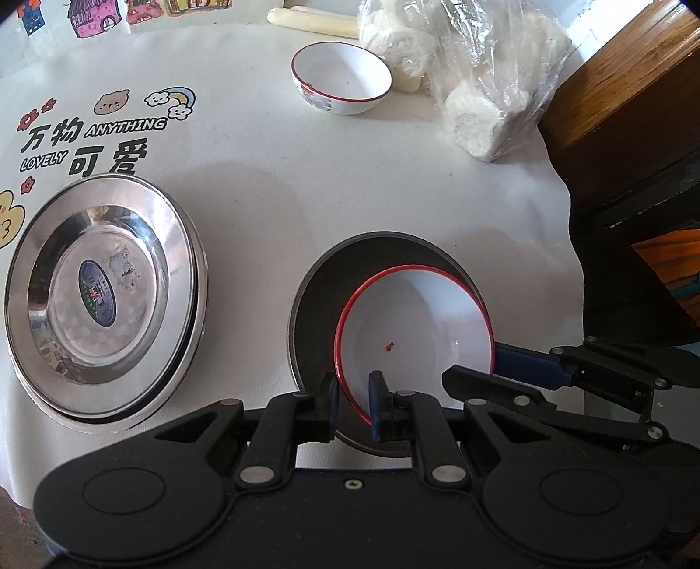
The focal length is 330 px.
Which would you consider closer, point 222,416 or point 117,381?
point 222,416

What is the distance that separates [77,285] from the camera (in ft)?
0.548

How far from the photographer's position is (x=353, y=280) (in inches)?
6.88

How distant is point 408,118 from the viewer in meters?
0.276

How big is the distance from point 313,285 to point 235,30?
321 millimetres

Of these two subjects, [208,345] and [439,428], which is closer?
[439,428]

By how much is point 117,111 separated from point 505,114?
340 millimetres

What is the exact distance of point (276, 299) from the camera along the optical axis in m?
0.212

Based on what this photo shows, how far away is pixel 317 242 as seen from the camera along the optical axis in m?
0.228

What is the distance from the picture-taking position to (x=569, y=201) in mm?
310

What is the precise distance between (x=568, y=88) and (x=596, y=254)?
14.06 inches

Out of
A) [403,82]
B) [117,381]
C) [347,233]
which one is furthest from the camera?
[403,82]

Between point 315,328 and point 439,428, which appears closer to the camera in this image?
point 439,428

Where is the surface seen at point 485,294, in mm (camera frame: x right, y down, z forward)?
(109, -6, 255)

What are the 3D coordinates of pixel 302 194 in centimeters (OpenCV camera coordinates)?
(-3.8, -7.9, 23.2)

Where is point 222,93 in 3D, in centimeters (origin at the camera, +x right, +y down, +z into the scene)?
(-11.7, -18.5, 23.3)

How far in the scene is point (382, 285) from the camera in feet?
0.529

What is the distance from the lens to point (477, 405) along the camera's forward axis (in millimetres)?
92

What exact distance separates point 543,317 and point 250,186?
0.274 metres

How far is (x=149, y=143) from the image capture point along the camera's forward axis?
0.208m

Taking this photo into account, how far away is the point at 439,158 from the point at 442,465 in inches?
10.83

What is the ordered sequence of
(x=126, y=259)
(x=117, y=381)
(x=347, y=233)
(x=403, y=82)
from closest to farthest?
(x=117, y=381)
(x=126, y=259)
(x=347, y=233)
(x=403, y=82)

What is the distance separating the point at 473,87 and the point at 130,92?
311 millimetres
